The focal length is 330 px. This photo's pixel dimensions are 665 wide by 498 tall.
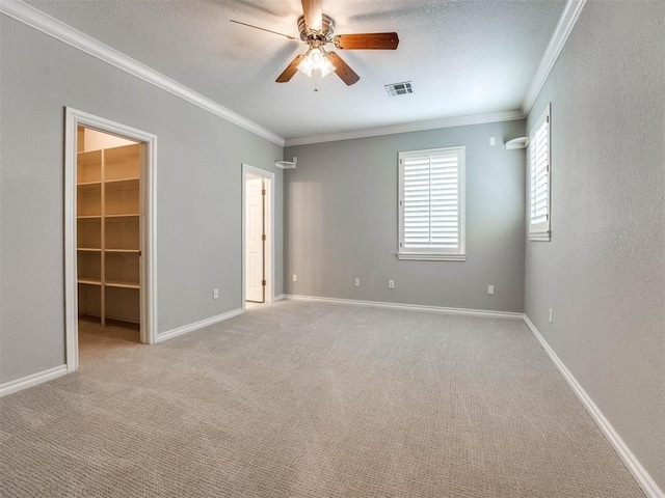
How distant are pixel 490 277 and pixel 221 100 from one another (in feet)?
13.9

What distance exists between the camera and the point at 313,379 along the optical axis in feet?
8.37

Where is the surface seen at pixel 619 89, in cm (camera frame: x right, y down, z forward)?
(152, -84, 173)

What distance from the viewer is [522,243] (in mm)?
4418

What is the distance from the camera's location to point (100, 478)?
150 cm

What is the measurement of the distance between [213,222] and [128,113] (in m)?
1.51

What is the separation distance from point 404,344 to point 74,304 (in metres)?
3.00

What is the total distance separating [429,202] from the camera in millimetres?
4820

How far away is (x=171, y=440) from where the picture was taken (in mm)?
1779

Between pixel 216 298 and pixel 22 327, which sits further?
pixel 216 298

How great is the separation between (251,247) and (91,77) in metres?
3.27

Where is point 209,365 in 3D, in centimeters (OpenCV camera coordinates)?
(-106, 100, 281)

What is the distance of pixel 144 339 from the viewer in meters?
3.40

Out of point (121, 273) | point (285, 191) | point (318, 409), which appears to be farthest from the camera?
point (285, 191)

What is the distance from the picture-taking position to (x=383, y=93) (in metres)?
3.82

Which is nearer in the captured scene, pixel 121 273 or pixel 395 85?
pixel 395 85

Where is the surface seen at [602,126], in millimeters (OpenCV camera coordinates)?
(1598, -730, 1943)

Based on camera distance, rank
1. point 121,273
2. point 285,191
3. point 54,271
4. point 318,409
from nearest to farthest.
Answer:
1. point 318,409
2. point 54,271
3. point 121,273
4. point 285,191

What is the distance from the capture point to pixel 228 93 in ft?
12.6

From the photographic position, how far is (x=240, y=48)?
9.46 feet

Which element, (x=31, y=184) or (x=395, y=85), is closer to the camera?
(x=31, y=184)

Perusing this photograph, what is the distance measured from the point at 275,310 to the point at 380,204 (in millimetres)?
2288

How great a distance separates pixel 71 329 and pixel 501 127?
17.5ft
